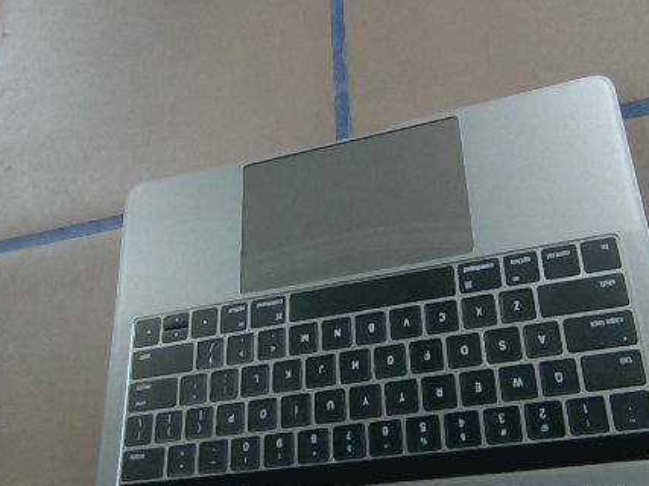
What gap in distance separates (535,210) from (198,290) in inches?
7.92

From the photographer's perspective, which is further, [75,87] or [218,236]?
[75,87]

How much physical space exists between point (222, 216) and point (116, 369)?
0.111 meters

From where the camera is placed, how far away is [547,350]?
1.080ft

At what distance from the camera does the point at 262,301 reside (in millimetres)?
404

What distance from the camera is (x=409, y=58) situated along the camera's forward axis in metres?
0.441

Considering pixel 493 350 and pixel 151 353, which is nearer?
pixel 493 350

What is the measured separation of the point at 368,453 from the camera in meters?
0.346

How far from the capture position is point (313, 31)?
1.583ft

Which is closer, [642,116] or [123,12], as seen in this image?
[642,116]

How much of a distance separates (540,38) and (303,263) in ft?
0.633

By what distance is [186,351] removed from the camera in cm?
41.1

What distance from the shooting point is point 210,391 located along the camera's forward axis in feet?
1.294

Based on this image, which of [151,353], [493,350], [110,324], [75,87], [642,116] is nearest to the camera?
[493,350]

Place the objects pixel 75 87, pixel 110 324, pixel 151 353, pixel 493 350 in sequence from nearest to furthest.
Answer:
pixel 493 350 < pixel 151 353 < pixel 110 324 < pixel 75 87

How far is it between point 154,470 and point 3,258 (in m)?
0.214

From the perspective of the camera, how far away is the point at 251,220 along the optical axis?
0.430 metres

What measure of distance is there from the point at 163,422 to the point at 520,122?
0.853 feet

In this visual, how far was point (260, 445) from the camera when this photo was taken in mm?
370

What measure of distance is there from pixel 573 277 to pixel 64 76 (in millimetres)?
426

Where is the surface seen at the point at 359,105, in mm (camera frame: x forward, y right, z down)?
(442, 22, -87)

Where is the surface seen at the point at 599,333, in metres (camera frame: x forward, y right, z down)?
(0.323, 0.129, 0.043)

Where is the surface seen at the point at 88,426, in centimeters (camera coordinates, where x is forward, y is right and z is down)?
(42.8, -13.9, 10.9)
